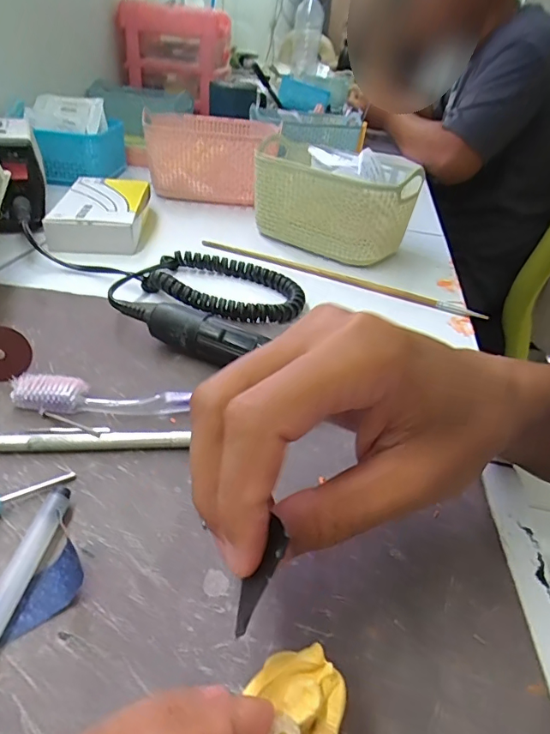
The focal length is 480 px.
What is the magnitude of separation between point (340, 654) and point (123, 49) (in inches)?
37.96

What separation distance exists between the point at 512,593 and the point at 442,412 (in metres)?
0.101

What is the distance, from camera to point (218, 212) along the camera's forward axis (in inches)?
23.09

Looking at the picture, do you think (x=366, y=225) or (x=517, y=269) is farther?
(x=517, y=269)

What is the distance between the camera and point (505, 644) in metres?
0.181

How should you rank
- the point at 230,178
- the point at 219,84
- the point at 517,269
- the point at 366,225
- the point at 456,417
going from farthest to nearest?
the point at 517,269
the point at 219,84
the point at 230,178
the point at 366,225
the point at 456,417

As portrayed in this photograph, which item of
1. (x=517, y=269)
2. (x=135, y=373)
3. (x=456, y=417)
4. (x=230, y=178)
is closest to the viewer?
(x=456, y=417)

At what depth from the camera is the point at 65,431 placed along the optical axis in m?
0.243

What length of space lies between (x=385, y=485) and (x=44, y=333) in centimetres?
26.4

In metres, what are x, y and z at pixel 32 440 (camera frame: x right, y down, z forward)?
(-0.119, 0.036, 0.234)

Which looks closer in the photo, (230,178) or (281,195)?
(281,195)

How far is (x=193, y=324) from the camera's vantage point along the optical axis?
301mm

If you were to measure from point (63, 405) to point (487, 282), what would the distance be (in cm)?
100.8

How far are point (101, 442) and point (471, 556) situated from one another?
181 mm

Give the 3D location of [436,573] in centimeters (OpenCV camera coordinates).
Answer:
(6.8, 8.7, 20.1)

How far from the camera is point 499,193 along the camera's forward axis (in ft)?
3.218

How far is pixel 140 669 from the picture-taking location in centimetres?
16.2

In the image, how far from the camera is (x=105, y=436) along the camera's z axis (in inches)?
9.44

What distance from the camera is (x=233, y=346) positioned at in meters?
0.299

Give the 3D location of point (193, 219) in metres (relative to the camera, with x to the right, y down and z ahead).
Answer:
(-0.096, -0.172, 0.558)

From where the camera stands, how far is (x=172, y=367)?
0.303m

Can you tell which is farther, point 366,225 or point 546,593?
point 366,225

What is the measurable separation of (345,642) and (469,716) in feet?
0.149
